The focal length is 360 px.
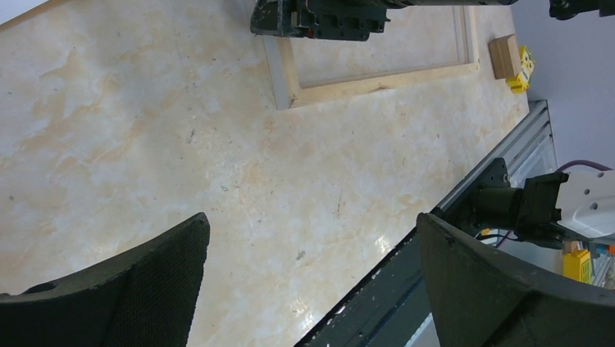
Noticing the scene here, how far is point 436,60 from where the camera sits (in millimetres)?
475

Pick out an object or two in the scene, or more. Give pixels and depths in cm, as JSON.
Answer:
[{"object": "worktop", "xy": [124, 159], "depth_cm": 25.7}]

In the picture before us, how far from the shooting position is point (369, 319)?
16.32 inches

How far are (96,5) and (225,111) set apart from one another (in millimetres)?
114

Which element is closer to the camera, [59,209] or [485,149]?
[59,209]

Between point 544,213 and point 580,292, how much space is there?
1.390 feet

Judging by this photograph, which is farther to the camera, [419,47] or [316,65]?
[419,47]

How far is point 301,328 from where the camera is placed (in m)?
0.359

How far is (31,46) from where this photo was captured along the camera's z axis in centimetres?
22.4

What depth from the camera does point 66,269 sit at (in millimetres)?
239

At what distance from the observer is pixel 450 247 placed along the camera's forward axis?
4.40 inches

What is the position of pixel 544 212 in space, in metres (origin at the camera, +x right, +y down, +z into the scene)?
(0.287, 0.047, 0.420)

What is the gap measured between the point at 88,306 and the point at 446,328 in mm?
103

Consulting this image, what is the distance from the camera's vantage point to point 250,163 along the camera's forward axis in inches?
12.50

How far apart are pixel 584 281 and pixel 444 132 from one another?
0.587 m

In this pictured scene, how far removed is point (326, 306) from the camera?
378 millimetres

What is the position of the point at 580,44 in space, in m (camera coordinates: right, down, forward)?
(0.474, -0.225, 0.603)

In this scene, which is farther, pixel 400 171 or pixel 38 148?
pixel 400 171
